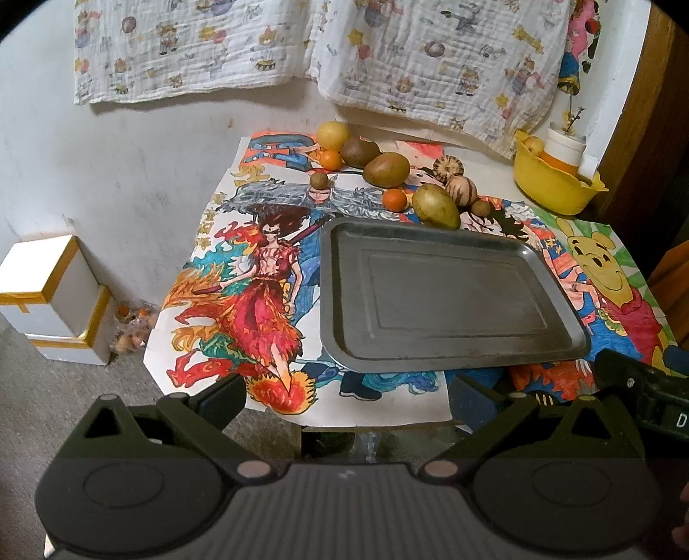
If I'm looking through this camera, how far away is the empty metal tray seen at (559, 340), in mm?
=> approximately 304 millimeters
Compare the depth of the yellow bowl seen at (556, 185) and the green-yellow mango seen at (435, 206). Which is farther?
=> the yellow bowl
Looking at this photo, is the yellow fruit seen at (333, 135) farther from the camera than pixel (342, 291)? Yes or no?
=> yes
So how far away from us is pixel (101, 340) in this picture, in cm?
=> approximately 78.3 centimeters
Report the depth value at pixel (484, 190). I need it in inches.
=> approximately 20.7 inches
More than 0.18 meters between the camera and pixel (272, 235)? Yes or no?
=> yes
